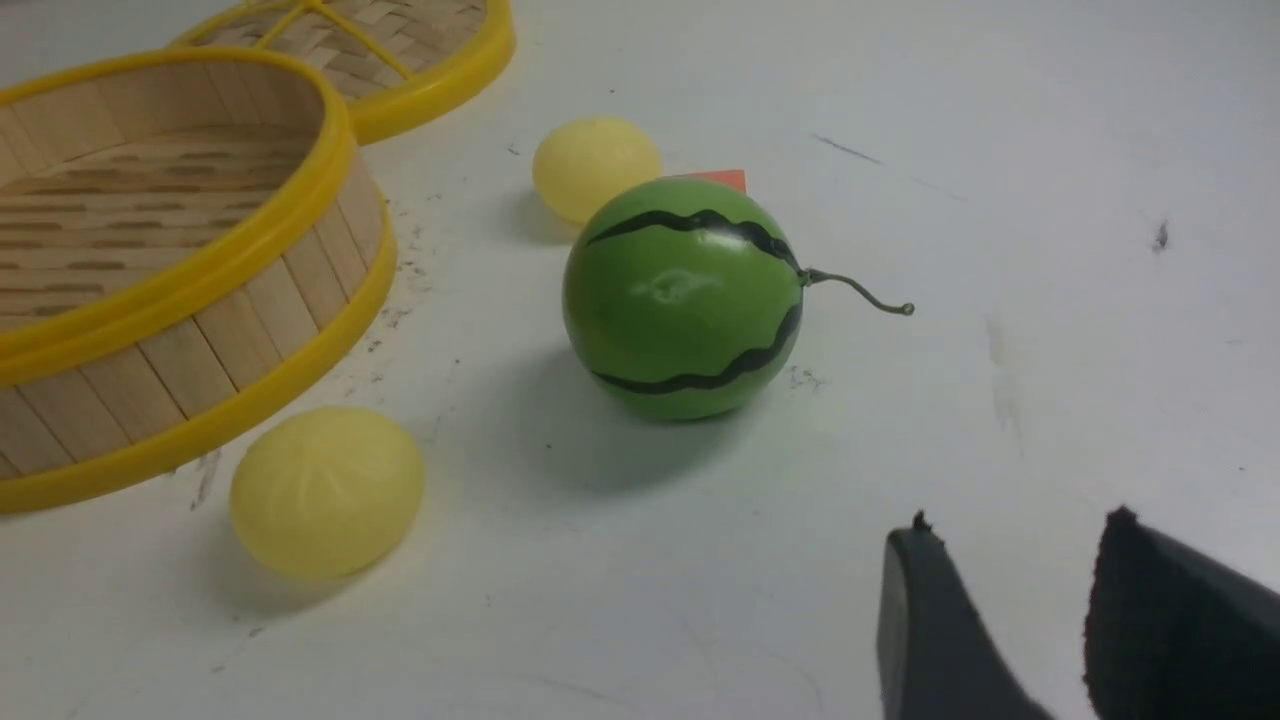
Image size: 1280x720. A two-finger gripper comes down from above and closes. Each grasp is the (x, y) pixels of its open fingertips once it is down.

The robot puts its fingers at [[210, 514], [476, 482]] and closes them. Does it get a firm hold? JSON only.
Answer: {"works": true}

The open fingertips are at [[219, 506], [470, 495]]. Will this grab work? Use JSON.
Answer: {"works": true}

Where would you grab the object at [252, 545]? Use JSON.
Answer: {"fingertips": [[216, 578], [455, 446]]}

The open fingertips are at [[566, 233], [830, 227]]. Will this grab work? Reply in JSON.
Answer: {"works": false, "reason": "slips"}

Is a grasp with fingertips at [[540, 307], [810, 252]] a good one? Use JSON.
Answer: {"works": true}

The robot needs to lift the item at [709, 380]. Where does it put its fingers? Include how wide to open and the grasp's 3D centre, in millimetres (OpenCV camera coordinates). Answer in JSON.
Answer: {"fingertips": [[543, 329], [811, 257]], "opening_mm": 87, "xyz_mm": [6, -26, 279]}

